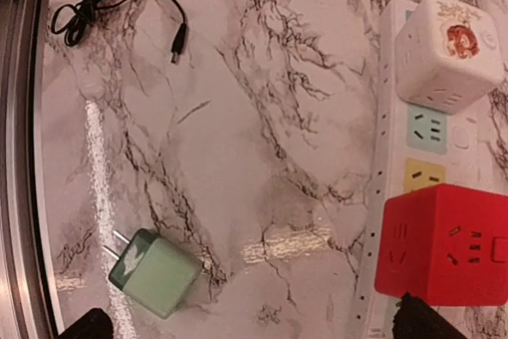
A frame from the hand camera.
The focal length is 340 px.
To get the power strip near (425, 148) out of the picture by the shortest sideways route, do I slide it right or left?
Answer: right
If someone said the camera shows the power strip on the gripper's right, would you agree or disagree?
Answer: agree
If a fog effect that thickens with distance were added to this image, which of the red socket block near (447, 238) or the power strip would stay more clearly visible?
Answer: the red socket block
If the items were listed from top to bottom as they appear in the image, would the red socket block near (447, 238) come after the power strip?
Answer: yes
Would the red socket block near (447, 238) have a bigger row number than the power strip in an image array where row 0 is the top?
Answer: yes
